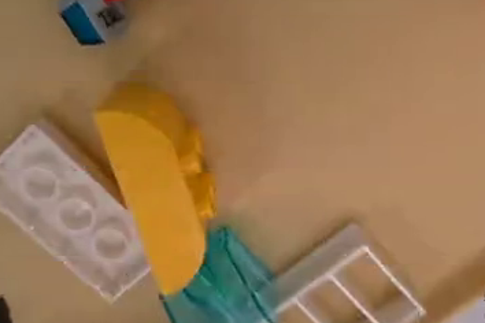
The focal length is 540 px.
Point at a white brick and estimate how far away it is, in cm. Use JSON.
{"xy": [67, 210], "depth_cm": 18.4}
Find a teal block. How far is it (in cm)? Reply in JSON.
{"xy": [224, 305], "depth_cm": 18.7}
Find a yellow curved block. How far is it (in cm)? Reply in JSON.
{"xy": [152, 193], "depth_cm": 16.2}
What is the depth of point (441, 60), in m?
0.183
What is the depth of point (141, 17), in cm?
17.6
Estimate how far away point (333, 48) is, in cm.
18.1
